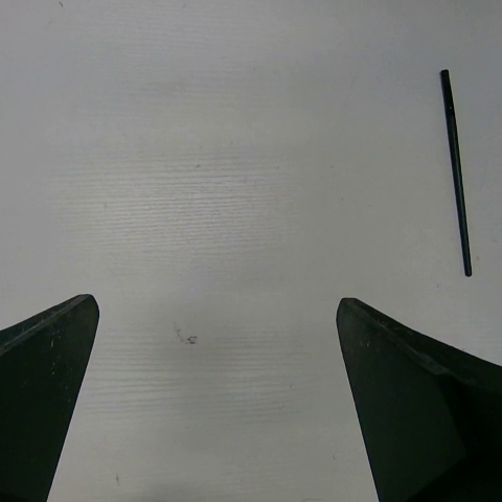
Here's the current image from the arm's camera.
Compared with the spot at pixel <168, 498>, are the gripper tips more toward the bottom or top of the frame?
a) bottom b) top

b

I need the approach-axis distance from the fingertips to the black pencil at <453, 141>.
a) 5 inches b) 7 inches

b

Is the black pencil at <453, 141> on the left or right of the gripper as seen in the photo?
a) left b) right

b

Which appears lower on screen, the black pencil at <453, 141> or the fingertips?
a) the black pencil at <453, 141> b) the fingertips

b

